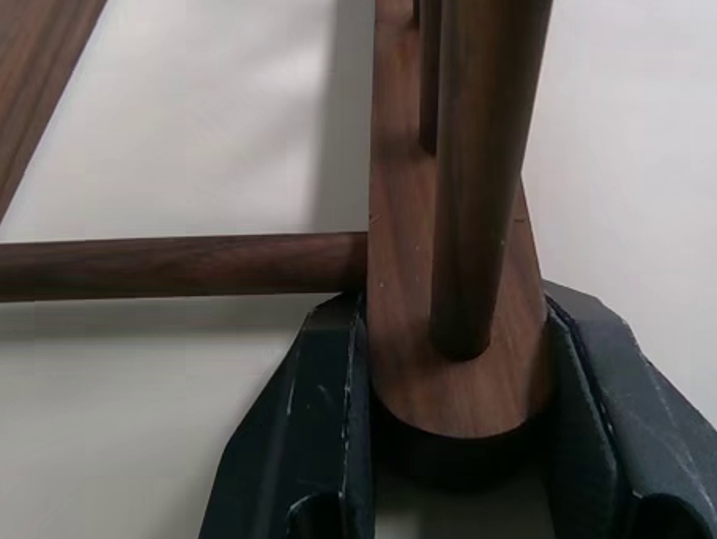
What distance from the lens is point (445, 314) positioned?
7.4cm

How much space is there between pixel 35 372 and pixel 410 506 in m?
0.066

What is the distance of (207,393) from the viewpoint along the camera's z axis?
10.1cm

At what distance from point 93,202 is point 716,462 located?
0.120 m

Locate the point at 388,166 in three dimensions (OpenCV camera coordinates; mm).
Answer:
(5, -17, 100)

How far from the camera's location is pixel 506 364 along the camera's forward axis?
0.078 m

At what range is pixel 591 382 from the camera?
68 millimetres

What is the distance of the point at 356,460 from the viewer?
0.066 meters

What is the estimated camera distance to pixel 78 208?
0.430 feet

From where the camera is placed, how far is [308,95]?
0.144 m

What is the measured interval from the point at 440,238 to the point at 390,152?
38 millimetres

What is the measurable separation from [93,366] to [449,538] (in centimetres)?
6.4

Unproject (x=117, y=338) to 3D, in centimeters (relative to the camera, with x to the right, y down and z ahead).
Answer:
(-4.1, 1.2, 10.7)

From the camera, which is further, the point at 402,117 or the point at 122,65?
the point at 122,65

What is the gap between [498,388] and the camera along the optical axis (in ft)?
0.250

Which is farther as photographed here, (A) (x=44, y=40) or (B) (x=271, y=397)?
(A) (x=44, y=40)

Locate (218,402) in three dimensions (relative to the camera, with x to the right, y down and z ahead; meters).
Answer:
(-0.022, 0.021, 0.100)

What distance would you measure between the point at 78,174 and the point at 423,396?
9.9cm

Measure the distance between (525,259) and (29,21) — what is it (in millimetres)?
128

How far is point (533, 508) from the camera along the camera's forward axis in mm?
87

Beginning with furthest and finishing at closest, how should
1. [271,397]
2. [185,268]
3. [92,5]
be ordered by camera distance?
[92,5] > [185,268] > [271,397]

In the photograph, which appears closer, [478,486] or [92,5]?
[478,486]

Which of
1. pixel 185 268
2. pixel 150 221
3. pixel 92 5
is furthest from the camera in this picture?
pixel 92 5
